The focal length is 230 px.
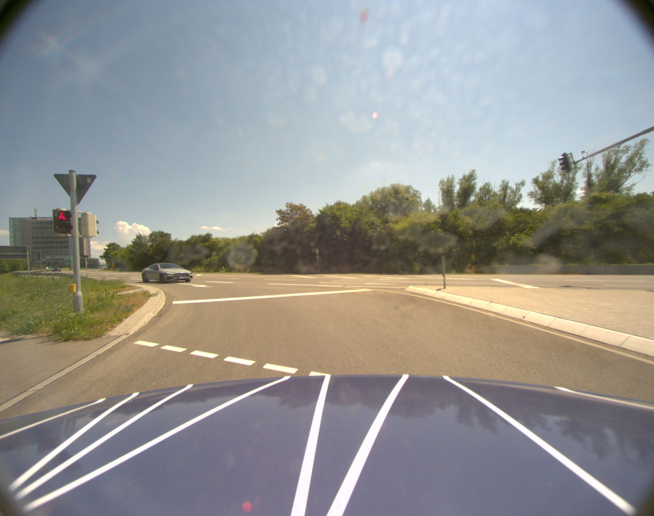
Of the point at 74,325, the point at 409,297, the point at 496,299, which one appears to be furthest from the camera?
the point at 409,297

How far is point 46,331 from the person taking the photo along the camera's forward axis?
4.98 m

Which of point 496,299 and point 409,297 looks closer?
point 496,299

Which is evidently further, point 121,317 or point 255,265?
point 255,265

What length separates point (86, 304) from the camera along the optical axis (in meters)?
8.35

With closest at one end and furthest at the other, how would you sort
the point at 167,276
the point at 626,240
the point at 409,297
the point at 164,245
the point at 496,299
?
the point at 496,299, the point at 409,297, the point at 167,276, the point at 626,240, the point at 164,245

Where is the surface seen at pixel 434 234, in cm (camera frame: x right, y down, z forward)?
(1176, -292, 2541)

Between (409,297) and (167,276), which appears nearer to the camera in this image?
(409,297)

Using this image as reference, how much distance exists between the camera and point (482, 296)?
761 centimetres

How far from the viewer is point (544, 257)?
22966 mm

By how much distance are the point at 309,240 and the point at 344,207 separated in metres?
6.94

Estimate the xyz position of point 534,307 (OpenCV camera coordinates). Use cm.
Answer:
(552, 124, 613)

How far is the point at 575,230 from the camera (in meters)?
22.2

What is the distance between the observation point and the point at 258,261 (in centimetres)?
3856

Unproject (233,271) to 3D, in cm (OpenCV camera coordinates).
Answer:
(-1658, 186, 4005)

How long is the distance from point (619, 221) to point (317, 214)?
3112 centimetres

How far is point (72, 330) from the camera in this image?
15.9 feet

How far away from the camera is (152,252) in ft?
180

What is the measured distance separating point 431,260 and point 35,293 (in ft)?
97.4

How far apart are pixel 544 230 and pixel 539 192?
12.5 m

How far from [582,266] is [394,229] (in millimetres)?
16706

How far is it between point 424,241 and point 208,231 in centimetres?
4292

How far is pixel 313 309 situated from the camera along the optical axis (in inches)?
284
